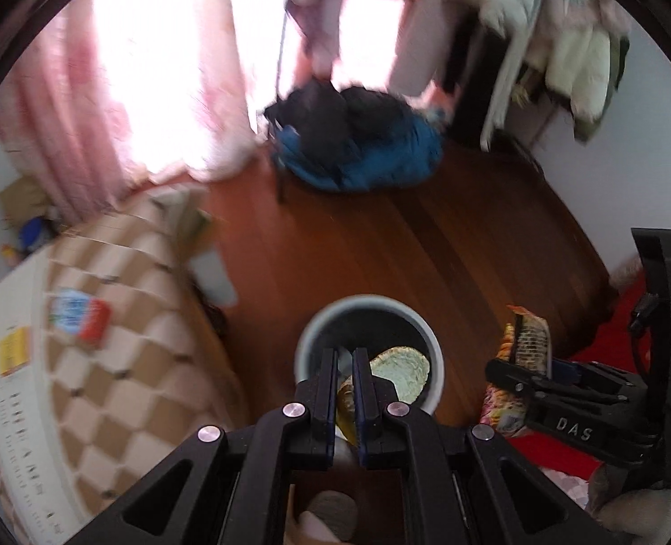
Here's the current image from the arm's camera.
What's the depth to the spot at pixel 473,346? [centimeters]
72.4

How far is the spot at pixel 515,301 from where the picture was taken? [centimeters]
82.6

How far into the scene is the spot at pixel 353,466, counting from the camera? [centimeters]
52.8

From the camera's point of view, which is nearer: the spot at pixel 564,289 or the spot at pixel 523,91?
spot at pixel 523,91

